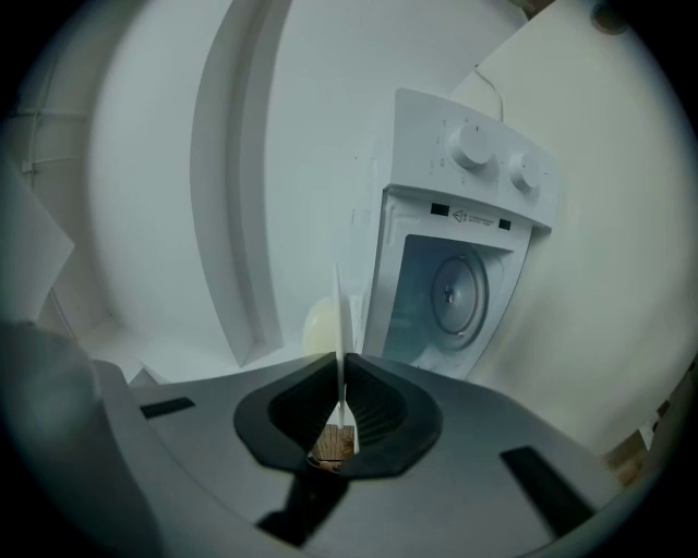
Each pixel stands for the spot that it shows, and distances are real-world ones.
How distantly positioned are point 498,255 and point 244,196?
2.227 ft

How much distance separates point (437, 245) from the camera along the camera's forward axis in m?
0.406

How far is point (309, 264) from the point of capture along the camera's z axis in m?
0.554

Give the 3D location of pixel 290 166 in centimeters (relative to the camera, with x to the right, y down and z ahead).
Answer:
(-17.5, -33.2, 43.3)

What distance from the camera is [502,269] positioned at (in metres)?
0.200

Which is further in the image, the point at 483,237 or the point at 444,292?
the point at 444,292

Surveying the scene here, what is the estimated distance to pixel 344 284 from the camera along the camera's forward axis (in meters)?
0.577

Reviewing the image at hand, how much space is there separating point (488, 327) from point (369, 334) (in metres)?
0.212

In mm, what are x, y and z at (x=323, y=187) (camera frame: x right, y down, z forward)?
(-75, -263, 459)

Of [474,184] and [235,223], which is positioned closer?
[474,184]

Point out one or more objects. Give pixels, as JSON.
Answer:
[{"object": "plate", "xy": [340, 326]}]

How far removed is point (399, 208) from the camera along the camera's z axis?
6.47 inches

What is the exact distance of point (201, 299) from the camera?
44.1cm

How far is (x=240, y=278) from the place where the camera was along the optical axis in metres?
0.586

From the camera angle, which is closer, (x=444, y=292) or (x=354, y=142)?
(x=444, y=292)

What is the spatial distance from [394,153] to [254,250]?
56.4cm

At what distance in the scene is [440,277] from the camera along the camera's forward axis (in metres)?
0.388

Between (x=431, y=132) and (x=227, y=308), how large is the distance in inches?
27.84
